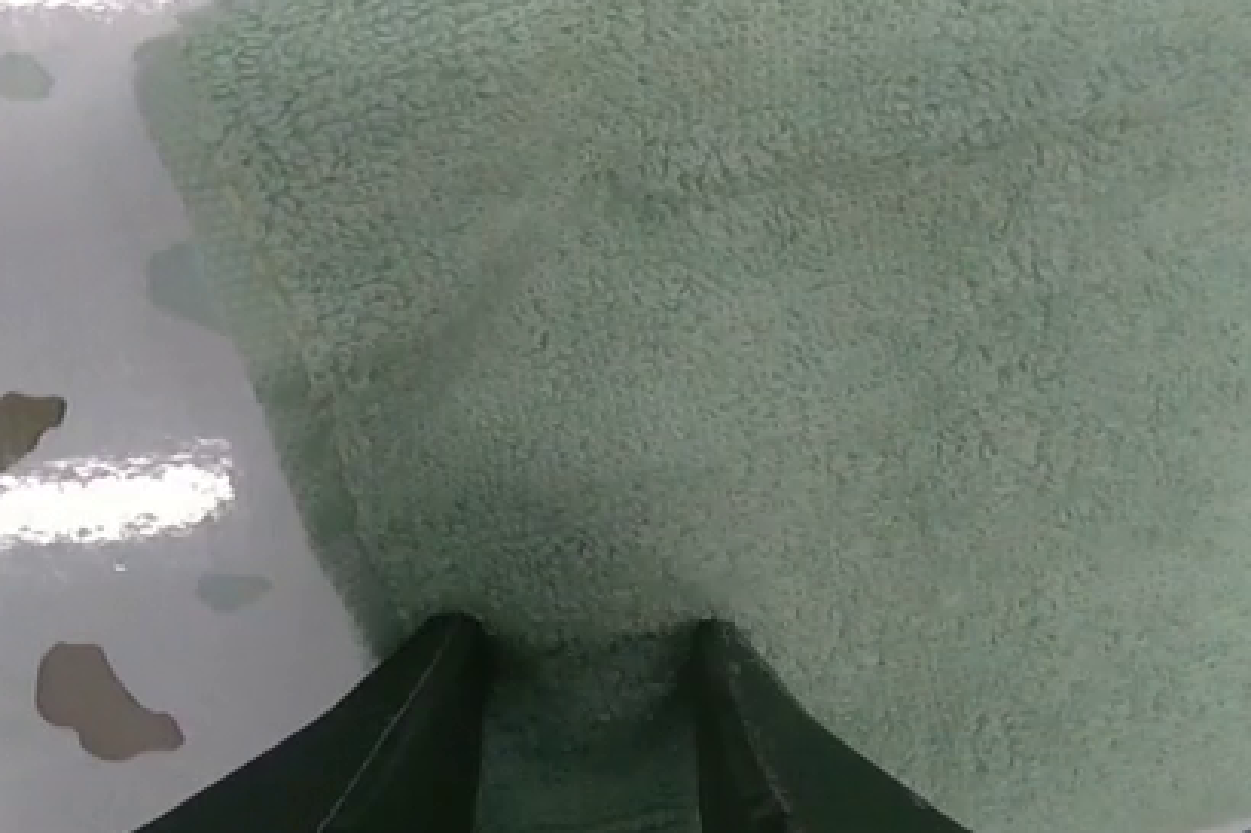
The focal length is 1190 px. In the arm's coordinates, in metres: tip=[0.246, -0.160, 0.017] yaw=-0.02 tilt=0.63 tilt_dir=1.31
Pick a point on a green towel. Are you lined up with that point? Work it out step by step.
Green towel: at (999, 254)
Spot straight below the gripper: (580, 638)
Offset right in the picture: about 0.052 m
Offset up in the picture: about 0.047 m
Picture right, in the arm's axes = (cos(yaw), sin(yaw)) = (cos(-0.02), sin(-0.02)) = (1.000, -0.020)
Picture up, in the arm's axes = (-sin(yaw), cos(yaw)) = (0.020, 1.000)
Move = offset right * picture right + offset up * picture up = 0.052 * (1.000, -0.020) + 0.047 * (0.020, 1.000) = (0.053, 0.046) m
Goal = tip + move = (0.246, -0.160) + (0.053, 0.046) = (0.299, -0.114) m
Length of the move = sqrt(0.053^2 + 0.046^2) = 0.070 m
Lined up (within 0.02 m)? 0.070 >= 0.02, so no
